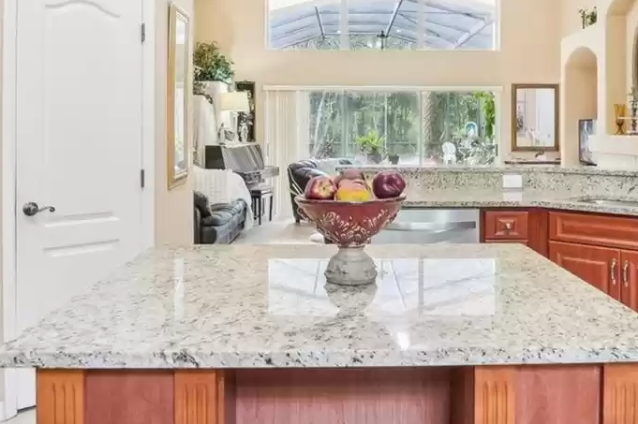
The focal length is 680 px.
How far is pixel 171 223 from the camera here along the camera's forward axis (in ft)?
13.3

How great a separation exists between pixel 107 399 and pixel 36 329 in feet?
0.69

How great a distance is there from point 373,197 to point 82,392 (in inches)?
28.6

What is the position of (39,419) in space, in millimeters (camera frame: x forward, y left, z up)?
(1361, 522, -384)

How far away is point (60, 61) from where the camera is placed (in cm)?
319

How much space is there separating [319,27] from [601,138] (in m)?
4.74

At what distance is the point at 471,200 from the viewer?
153 inches

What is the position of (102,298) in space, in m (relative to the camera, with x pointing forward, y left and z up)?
(1.67, 0.51, -0.20)

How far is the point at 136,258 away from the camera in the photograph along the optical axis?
7.10 feet

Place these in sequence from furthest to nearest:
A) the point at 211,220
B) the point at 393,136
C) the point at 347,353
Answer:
1. the point at 393,136
2. the point at 211,220
3. the point at 347,353

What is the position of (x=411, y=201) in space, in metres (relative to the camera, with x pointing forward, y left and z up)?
(3.96, -0.55, 0.07)

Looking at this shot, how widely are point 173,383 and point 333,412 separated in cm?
48

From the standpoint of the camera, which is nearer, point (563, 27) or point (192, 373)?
point (192, 373)

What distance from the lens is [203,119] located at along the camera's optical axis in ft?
25.3

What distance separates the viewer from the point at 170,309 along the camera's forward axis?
1.56 m

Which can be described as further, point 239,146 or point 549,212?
point 239,146

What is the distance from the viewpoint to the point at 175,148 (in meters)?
4.10

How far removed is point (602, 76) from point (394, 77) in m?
3.63

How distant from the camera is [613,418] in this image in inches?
52.7

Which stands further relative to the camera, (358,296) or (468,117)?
(468,117)

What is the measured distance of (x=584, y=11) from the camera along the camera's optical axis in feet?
25.2

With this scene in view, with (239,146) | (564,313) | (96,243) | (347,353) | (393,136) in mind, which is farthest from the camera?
(393,136)

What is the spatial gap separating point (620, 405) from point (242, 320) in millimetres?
759
